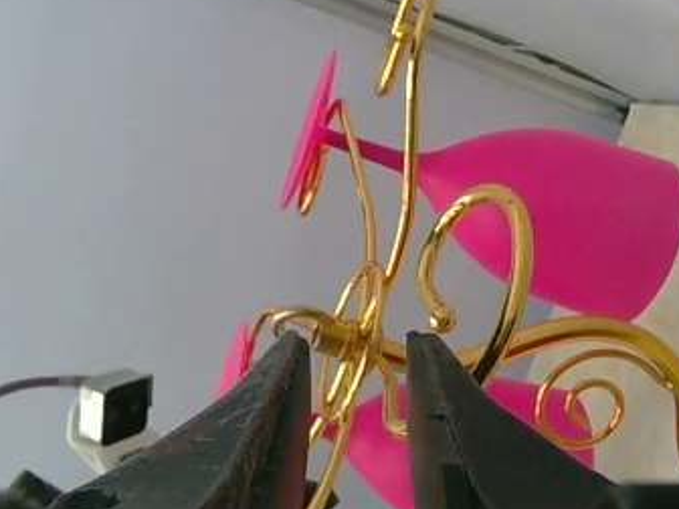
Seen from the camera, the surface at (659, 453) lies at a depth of 59.3 cm.
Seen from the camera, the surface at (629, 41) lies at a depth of 61.3 cm.
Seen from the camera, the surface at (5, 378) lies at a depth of 85.4 cm.
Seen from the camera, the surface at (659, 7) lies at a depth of 50.2 cm.
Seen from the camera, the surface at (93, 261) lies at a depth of 83.8 cm.
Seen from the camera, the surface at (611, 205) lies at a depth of 33.6 cm.
